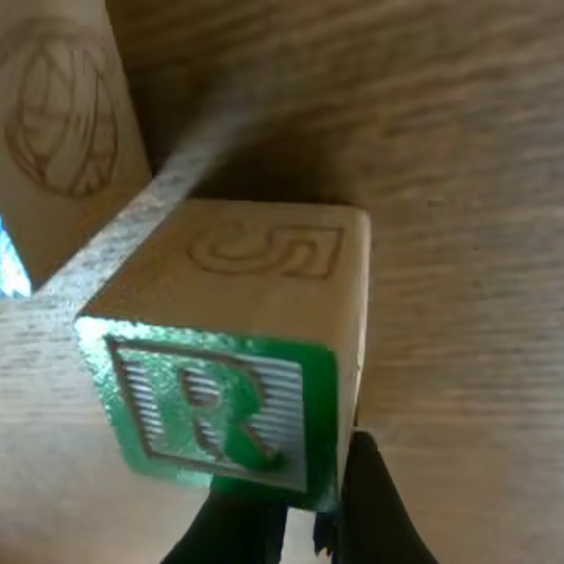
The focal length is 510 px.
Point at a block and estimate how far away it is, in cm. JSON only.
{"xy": [220, 329], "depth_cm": 5.2}
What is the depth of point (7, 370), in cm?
12.2
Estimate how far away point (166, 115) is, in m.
0.074
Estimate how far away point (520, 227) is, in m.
0.070
